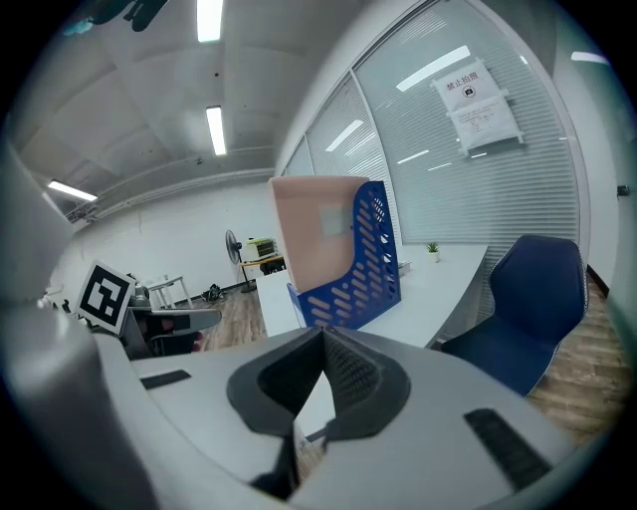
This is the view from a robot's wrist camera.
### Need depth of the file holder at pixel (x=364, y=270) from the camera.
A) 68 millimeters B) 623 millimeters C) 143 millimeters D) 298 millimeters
D

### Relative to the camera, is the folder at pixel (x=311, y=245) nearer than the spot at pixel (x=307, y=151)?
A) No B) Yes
B

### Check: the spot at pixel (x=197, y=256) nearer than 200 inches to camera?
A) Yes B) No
A

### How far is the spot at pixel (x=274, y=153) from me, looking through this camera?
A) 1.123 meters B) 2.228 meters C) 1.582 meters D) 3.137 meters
D

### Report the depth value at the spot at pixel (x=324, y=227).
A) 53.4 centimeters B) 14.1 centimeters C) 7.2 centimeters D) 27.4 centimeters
D

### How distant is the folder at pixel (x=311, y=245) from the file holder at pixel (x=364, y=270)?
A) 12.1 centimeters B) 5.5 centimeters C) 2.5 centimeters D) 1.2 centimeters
A

